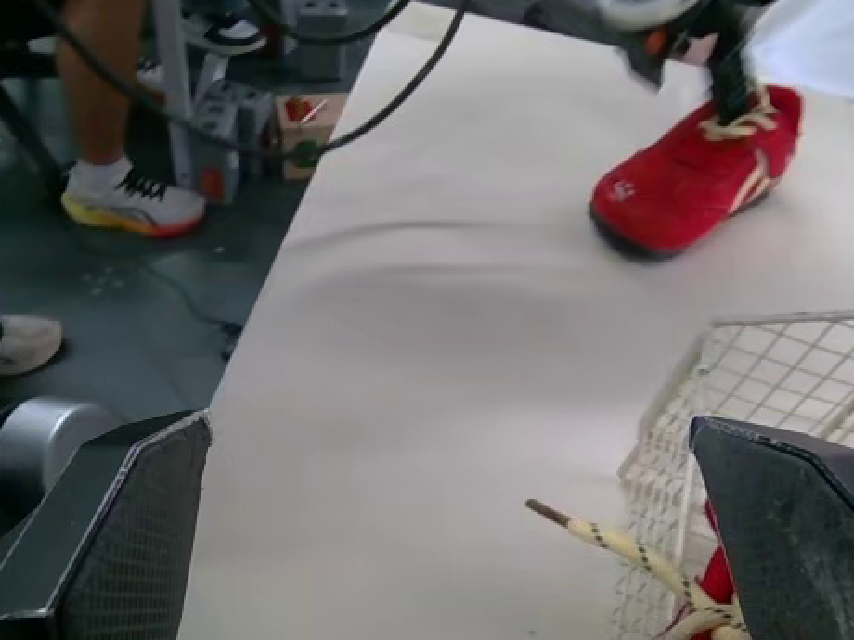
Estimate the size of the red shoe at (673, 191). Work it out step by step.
Actual size: about 15.3 cm
Endpoints: (604, 238), (801, 106)
Size in the image = sqrt((801 - 604)^2 + (238 - 106)^2) = 237 px
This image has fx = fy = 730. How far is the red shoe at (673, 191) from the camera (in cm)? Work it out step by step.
Distance = focal length * actual size / size in the image = 730 * 15.3 / 237 = 47.1 cm
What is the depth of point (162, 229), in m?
1.339
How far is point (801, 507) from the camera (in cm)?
7.7
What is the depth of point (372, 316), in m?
0.389
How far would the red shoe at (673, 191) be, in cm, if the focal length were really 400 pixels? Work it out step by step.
Distance = focal length * actual size / size in the image = 400 * 15.3 / 237 = 25.8 cm
